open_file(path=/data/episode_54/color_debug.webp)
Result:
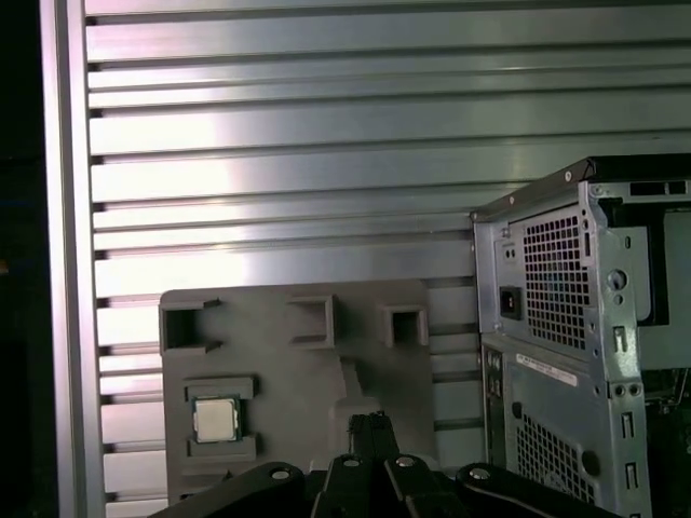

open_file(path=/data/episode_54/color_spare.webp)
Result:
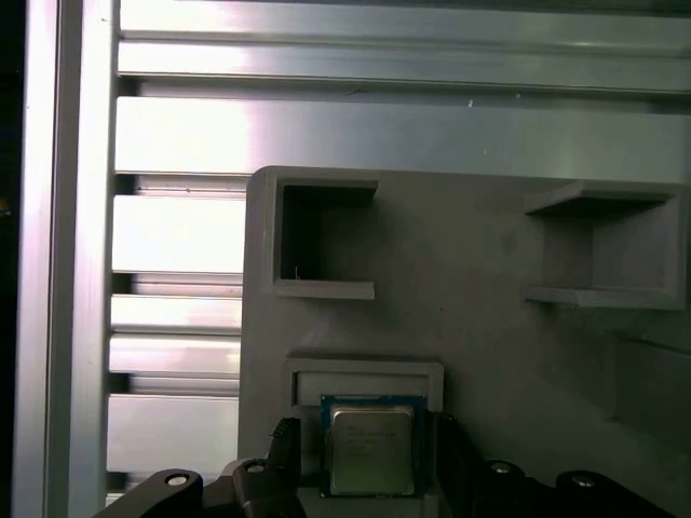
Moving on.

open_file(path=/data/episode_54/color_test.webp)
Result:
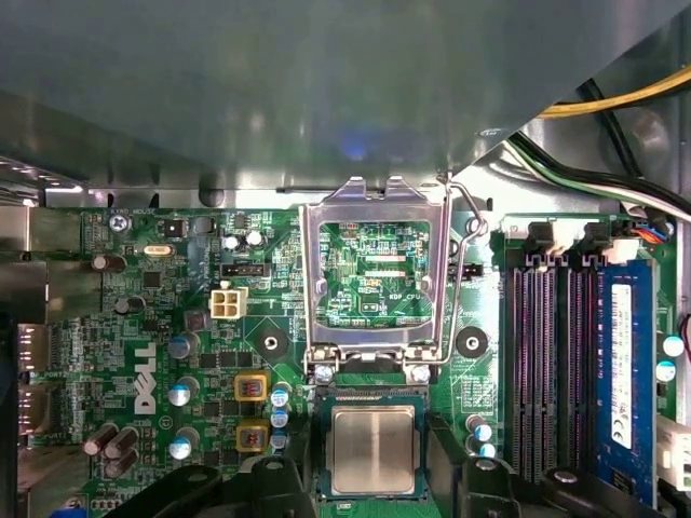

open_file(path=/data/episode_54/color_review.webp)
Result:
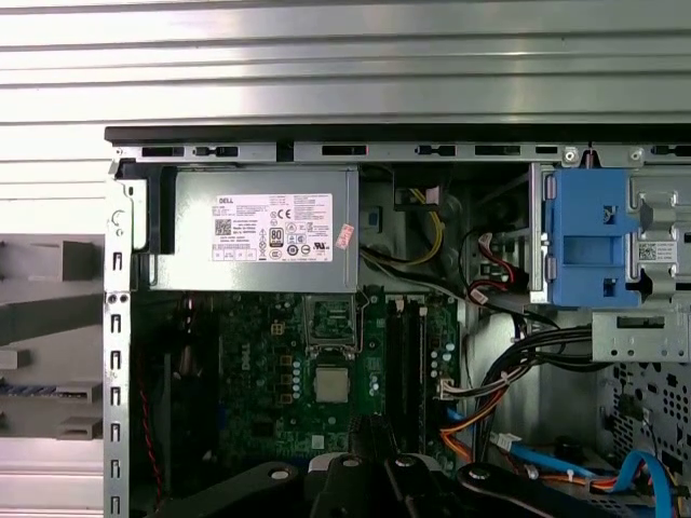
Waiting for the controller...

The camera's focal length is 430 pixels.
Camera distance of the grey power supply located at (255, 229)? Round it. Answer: 11 inches
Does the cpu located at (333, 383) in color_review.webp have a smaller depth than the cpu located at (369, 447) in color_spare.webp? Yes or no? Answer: no
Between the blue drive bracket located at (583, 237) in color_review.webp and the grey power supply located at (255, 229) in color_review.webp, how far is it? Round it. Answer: 8 inches
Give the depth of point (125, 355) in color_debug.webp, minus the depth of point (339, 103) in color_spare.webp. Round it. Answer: 7 inches
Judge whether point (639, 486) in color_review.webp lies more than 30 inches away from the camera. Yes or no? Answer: no
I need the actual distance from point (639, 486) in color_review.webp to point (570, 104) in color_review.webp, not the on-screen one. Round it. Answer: 13 inches
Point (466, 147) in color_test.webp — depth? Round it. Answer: 4 inches
